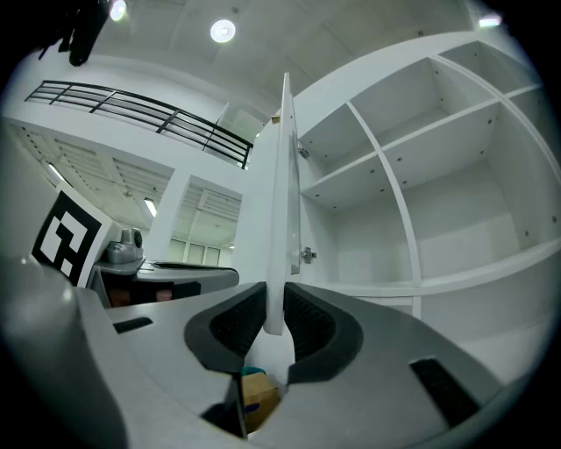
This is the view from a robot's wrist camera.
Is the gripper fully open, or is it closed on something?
Closed on a white panel's edge

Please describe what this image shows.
A wide-angle view from a gripper shows its dark-padded fingers at the edge of an open white cabinet door, with empty white shelves to the right and a balcony with a dark railing in the background.

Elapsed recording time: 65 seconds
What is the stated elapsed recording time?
65 seconds

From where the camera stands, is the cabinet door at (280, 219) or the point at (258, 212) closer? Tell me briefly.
the cabinet door at (280, 219)

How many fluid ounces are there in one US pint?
16 fluid ounces

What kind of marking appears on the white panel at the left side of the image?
A black-and-white square fiducial marker

